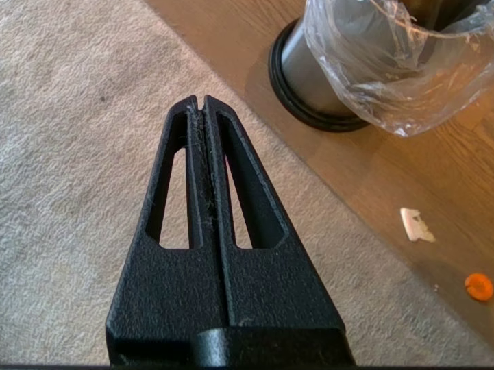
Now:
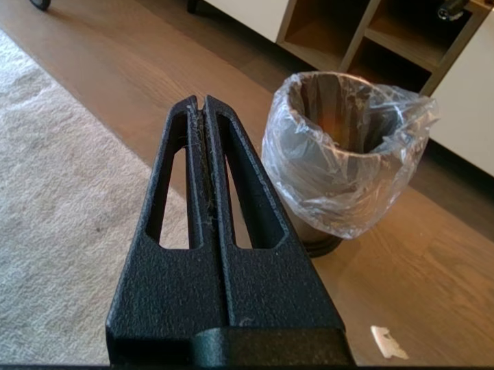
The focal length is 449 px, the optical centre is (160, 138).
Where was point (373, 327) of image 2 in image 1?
[402, 209]
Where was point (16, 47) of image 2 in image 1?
out of view
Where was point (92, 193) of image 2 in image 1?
[94, 54]
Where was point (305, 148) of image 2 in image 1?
[368, 22]
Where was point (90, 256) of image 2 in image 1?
[95, 130]
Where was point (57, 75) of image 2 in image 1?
out of view
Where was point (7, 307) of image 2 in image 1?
[7, 187]
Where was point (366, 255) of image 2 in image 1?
hidden
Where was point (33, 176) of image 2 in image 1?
[23, 32]
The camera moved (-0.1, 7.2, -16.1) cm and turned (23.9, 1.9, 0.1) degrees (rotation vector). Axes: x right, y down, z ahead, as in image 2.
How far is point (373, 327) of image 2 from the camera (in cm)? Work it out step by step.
Same point in image 1: (402, 209)
Lens distortion: small
Without the rotation = (402, 209) rotated by (-23.9, -1.9, -0.1) degrees = (423, 424)
Disparity in y = 424 - 327 = 97 px
Pixels from centre = 424 - 138 = 286 px
Depth = (focal length * move down - pixels from centre * move ahead) / disparity = (449 * 7.2 - 286 * (-16.1)) / 97 = (3232.8 - (-4604.6)) / 97 = 7837.4 / 97 = 80.8 cm
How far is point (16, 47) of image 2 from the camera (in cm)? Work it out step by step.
Same point in image 1: out of view, so can't triangulate
Estimated depth ≈ 129.5 cm
